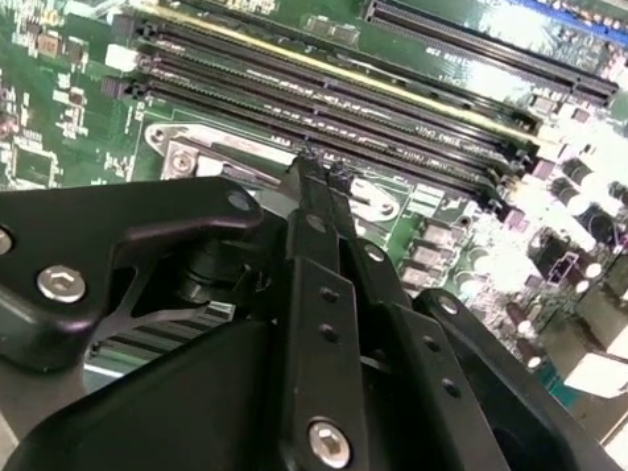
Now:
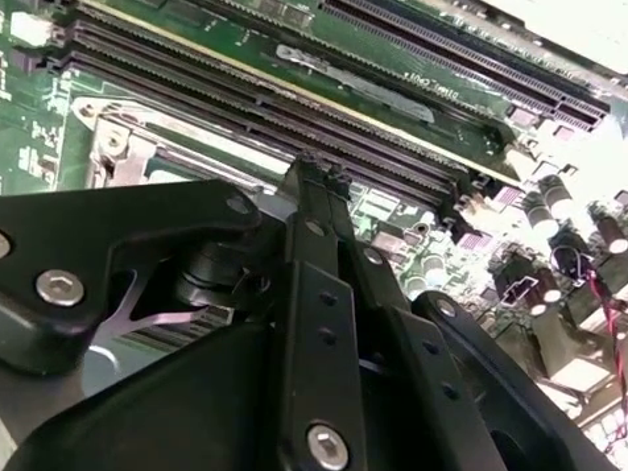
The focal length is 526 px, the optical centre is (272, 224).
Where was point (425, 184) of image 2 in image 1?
[465, 175]
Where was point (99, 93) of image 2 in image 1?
[169, 119]
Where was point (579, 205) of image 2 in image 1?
[603, 181]
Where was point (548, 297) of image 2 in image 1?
[589, 272]
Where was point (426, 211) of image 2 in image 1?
[469, 201]
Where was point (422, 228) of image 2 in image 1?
[465, 221]
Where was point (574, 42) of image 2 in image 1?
out of view
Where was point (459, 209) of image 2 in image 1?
[501, 190]
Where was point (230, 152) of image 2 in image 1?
[288, 163]
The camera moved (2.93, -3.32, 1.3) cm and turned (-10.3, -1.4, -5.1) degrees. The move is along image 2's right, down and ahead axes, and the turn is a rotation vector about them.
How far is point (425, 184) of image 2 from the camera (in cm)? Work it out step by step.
In image 1: (465, 175)
Lens distortion: small
Without the rotation = (465, 175) rotated by (10.3, 1.4, 5.1) degrees = (494, 95)
Shift in y = 95 - 184 = -89 px
Pixels from centre = 95 - 224 = -129 px
Depth = (focal length × move down - pixels from centre × move ahead) / shift = (526 × (-3.32) - (-129) × 1.3) / (-89) = (-1746.32 - (-167.7)) / (-89) = -1578.62 / (-89) = 17.7 cm
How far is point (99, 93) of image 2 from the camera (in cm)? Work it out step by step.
In image 1: (169, 119)
Lens distortion: small
Without the rotation = (169, 119) rotated by (10.3, 1.4, 5.1) degrees = (191, 8)
Shift in x = 191 - 99 = 92 px
Pixels from centre = 191 - 272 = -81 px
Depth = (focal length × move right - pixels from centre × move ahead) / shift = (526 × 2.93 - (-81) × 1.3) / 92 = (1541.18 - (-105.3)) / 92 = 1646.48 / 92 = 17.9 cm
